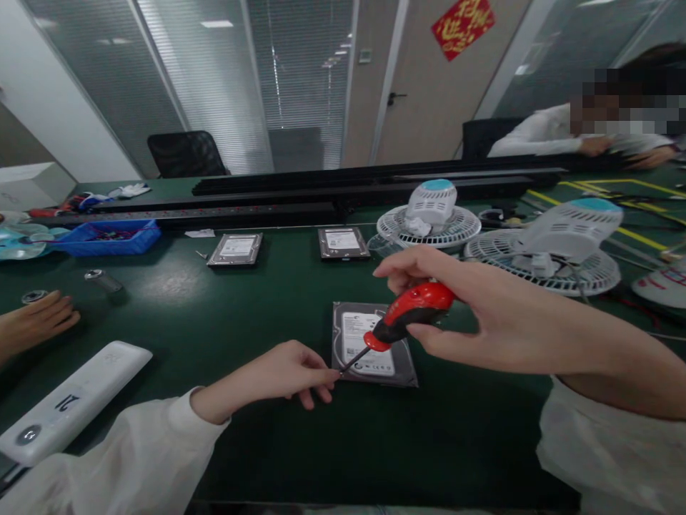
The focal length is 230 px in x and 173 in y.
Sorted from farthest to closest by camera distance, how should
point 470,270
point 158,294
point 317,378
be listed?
1. point 158,294
2. point 317,378
3. point 470,270

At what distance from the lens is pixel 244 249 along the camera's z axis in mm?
474

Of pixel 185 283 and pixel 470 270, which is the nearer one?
pixel 470 270

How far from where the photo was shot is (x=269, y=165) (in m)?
2.59

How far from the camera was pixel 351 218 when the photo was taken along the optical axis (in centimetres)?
70.9

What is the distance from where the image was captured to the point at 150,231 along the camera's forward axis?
19.63 inches

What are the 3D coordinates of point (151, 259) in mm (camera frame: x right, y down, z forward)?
(-450, 3, 458)

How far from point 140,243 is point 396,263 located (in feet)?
1.98

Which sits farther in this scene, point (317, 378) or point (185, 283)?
point (185, 283)

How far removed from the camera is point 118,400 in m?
0.22

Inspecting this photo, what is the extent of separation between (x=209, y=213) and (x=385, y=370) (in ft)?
2.01

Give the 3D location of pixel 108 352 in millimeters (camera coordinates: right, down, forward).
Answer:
(-309, 168, 236)

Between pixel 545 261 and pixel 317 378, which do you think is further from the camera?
pixel 545 261

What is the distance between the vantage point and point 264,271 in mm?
448

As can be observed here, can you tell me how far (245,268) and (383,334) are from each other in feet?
1.14

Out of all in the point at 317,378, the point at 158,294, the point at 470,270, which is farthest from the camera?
the point at 158,294

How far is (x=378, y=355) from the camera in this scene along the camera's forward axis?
30.0 cm

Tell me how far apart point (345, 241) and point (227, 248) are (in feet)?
0.88

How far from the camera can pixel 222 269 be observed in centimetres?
44.2

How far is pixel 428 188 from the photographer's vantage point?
0.51 metres

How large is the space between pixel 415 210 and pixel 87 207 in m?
1.00

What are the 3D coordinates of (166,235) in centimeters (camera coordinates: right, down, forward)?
(-49.9, -8.7, 56.2)

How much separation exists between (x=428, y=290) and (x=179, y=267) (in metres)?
0.50
